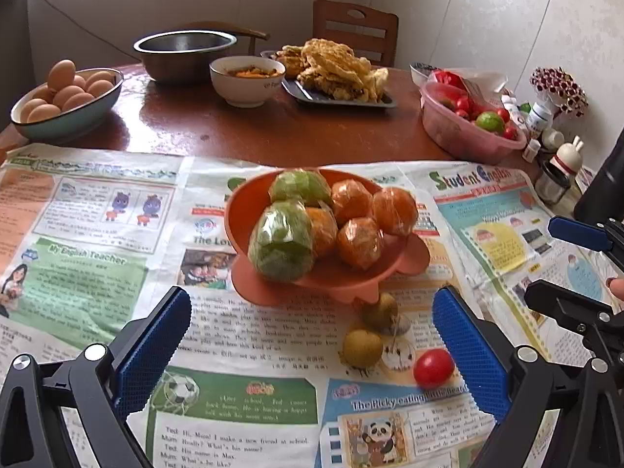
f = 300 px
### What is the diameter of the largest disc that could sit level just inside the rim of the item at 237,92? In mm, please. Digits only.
108

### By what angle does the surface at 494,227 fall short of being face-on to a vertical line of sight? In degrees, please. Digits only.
0

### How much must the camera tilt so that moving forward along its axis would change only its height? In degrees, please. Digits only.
43

